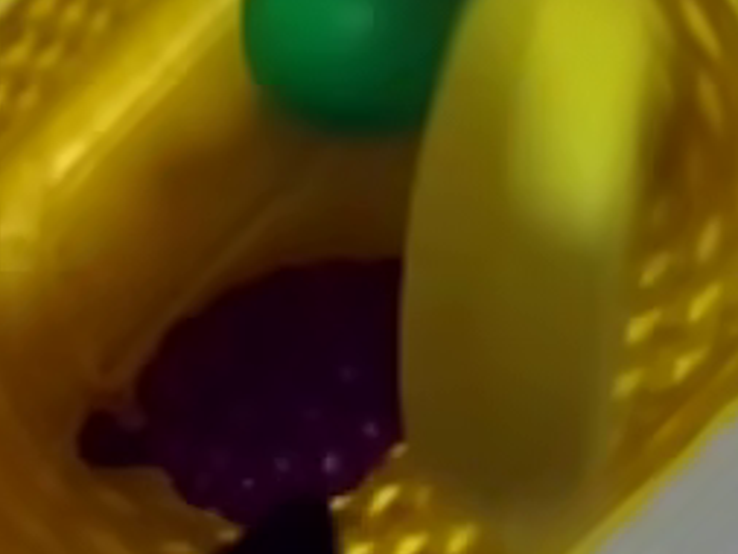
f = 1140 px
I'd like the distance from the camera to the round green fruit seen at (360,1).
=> 24.8 centimetres
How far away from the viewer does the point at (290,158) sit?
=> 30.6 centimetres
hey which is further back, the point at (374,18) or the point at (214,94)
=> The point at (214,94)
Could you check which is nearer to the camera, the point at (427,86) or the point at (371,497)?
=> The point at (427,86)
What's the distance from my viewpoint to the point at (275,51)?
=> 26.0 centimetres
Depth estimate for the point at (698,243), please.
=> 27.5 centimetres
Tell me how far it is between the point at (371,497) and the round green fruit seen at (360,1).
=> 13.0 centimetres
